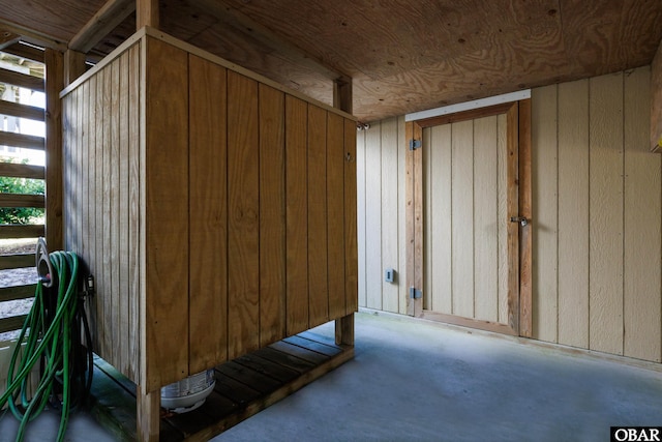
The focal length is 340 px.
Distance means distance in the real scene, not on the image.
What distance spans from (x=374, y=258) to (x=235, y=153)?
227 centimetres

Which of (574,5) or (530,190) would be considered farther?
(530,190)

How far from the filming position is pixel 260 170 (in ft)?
5.67

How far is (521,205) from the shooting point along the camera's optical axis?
271 cm

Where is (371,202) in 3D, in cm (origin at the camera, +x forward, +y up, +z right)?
(358, 19, 43)

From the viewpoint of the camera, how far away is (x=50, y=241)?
191 cm

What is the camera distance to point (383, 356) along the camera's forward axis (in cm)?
244

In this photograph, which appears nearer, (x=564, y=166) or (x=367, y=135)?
(x=564, y=166)

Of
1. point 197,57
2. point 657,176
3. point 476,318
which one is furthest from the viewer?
point 476,318

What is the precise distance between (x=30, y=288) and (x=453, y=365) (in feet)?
8.45

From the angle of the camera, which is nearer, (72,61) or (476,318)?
(72,61)

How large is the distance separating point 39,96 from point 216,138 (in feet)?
4.52

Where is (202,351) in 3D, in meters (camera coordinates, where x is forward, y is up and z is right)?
(1.48, -0.56, -0.55)

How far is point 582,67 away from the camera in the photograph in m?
2.31

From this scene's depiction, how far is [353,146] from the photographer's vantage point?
7.97ft

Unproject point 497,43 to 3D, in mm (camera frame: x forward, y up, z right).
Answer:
(2004, 1032, 968)

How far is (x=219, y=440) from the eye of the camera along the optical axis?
151cm

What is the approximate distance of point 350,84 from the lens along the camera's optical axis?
97.0 inches

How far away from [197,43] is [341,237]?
1486 millimetres

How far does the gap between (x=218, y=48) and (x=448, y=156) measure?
6.74ft

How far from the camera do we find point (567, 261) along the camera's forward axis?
254 cm

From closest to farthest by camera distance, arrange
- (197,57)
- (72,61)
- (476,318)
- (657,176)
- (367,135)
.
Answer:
(197,57) → (72,61) → (657,176) → (476,318) → (367,135)

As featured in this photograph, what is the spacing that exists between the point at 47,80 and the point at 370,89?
6.76ft
